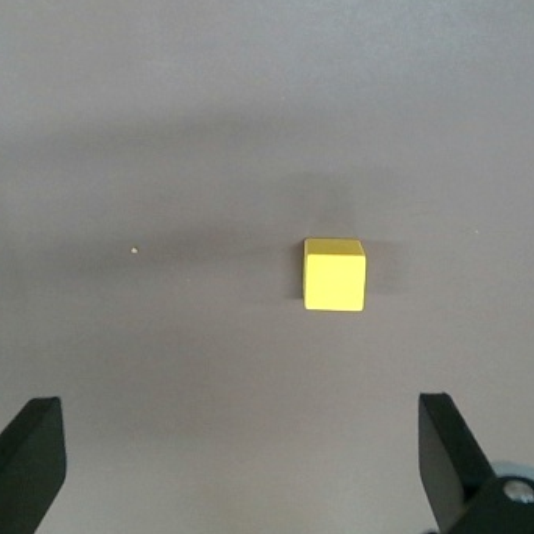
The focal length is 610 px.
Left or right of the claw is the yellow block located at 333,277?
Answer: right
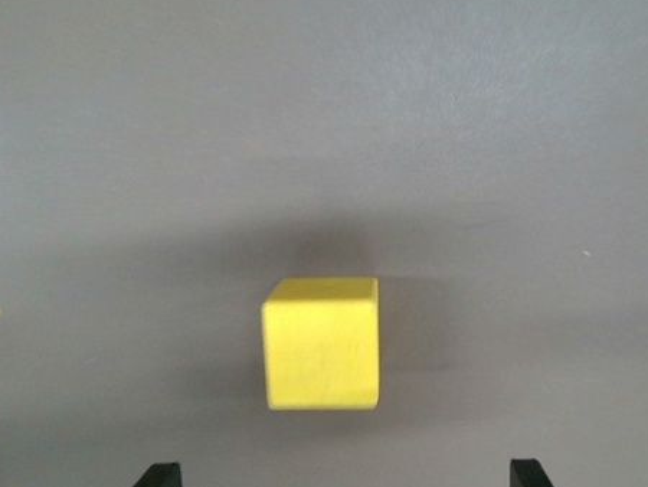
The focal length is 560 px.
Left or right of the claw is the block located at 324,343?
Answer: left
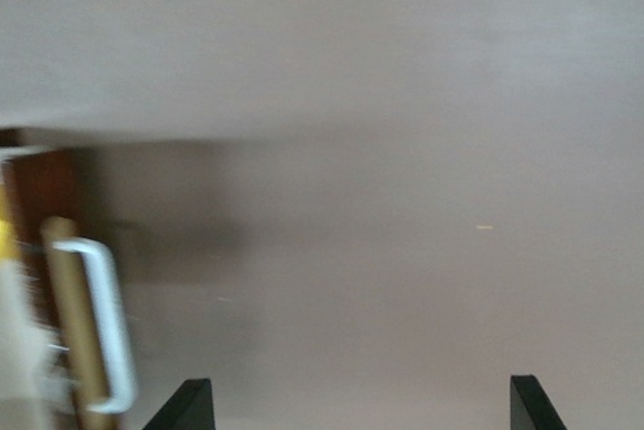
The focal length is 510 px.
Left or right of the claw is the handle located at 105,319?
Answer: left
